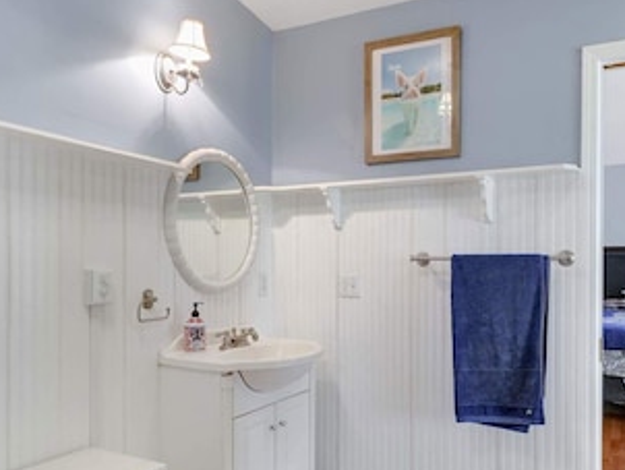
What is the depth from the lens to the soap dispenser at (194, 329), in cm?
215.2
